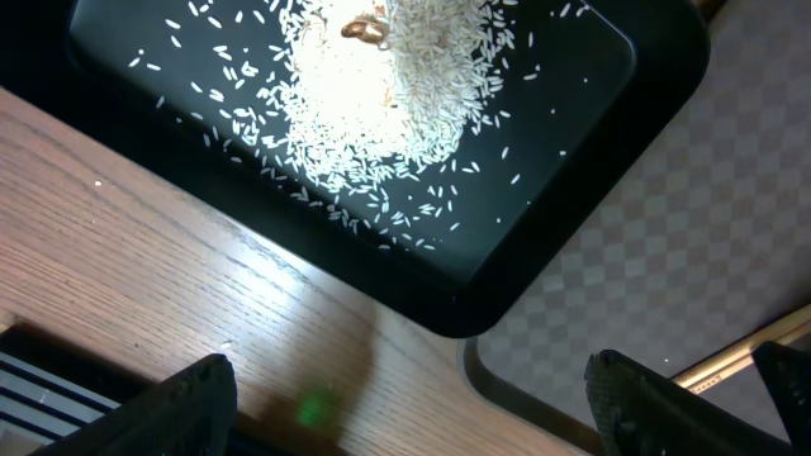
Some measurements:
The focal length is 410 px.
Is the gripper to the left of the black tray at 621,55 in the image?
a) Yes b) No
a

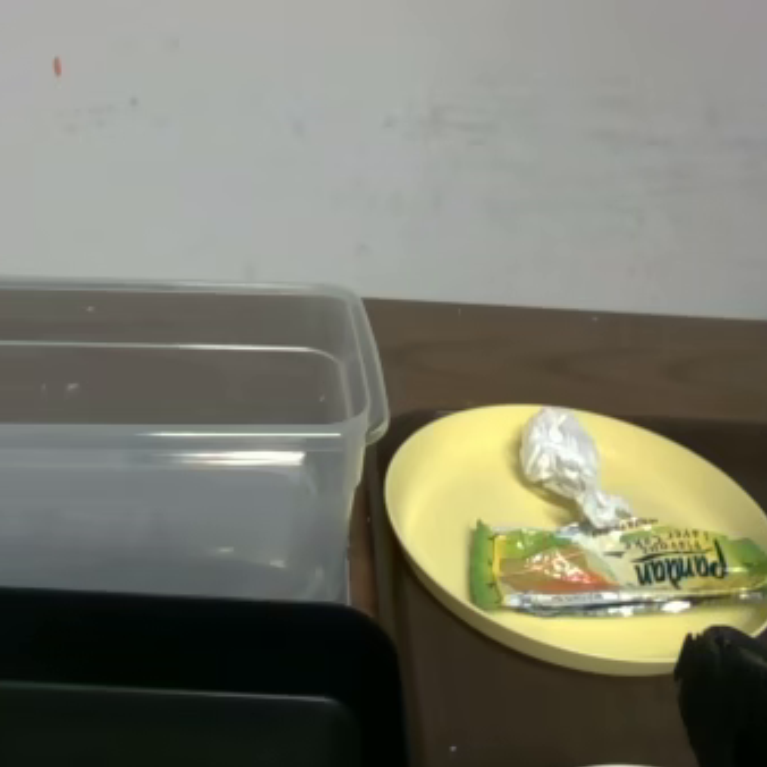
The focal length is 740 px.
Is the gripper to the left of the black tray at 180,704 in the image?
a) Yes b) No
b

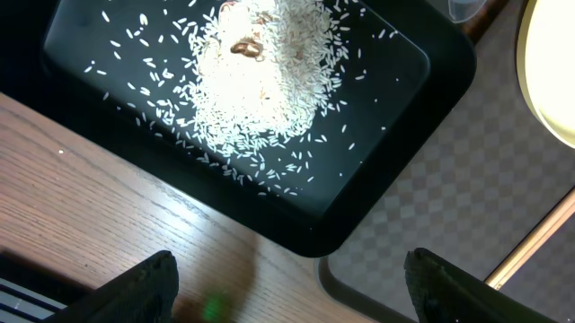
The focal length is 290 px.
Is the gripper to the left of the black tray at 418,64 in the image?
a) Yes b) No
a

